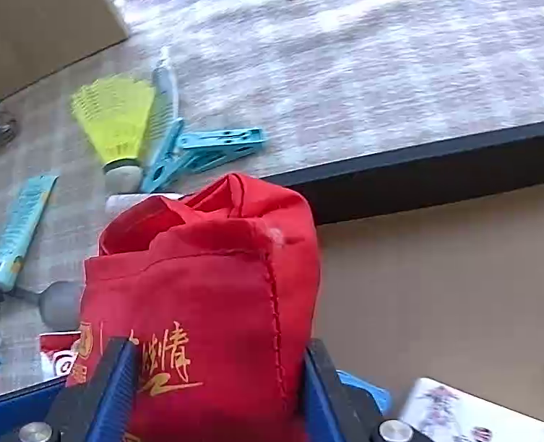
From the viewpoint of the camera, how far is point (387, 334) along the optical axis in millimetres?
225

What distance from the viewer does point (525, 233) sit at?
224 mm

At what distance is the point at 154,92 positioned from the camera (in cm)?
32.1

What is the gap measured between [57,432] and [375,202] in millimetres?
201

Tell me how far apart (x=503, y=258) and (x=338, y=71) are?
6.60 inches

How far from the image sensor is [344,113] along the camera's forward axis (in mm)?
286

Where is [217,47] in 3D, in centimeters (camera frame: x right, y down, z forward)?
(-4.2, -14.1, 33.9)

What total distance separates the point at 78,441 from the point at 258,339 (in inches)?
1.86

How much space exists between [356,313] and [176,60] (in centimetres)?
24.8

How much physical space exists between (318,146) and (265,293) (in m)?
0.192

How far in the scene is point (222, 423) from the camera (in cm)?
10.1

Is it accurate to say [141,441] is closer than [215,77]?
Yes

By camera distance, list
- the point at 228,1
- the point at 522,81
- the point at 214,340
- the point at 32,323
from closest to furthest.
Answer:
the point at 214,340, the point at 522,81, the point at 32,323, the point at 228,1

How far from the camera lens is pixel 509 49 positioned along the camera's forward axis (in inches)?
10.69

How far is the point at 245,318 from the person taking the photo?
0.337 feet

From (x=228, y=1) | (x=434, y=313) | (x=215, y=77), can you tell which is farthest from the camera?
(x=228, y=1)

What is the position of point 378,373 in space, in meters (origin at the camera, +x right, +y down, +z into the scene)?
(0.057, 0.079, 0.218)

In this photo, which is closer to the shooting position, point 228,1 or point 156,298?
point 156,298

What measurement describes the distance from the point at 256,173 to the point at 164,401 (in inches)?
7.76

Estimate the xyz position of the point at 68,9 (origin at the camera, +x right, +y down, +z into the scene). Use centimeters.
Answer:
(-17.8, -19.5, 33.9)

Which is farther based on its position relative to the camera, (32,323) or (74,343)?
(32,323)

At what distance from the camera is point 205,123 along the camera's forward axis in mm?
309

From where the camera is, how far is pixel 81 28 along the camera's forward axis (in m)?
0.358
